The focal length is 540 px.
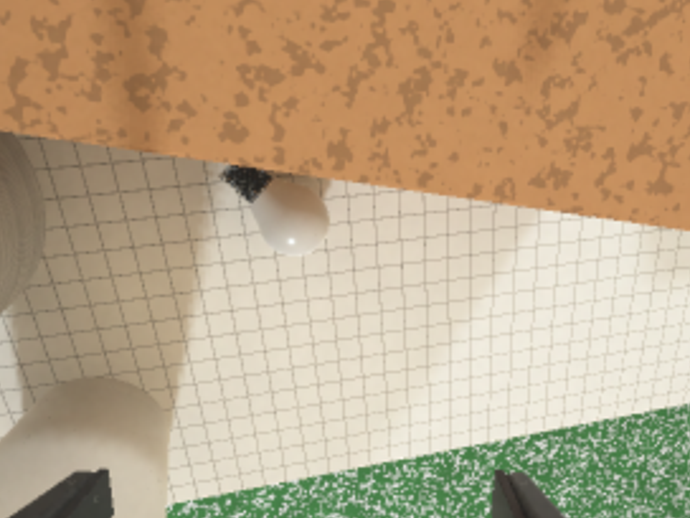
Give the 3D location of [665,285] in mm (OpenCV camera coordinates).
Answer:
(140, 12, 226)

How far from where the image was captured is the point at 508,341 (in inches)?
8.75

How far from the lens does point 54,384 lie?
0.649 feet

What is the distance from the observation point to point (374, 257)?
7.94 inches

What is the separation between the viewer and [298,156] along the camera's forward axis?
115mm

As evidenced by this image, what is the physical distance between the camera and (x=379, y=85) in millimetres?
113

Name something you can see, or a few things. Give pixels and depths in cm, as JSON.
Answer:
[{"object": "bulb", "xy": [282, 209], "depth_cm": 17.0}]

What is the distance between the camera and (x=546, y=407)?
0.236 meters

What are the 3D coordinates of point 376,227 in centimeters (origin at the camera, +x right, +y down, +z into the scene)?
(1.2, -1.1, 19.8)

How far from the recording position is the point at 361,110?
0.375ft

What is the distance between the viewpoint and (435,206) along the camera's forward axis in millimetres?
199
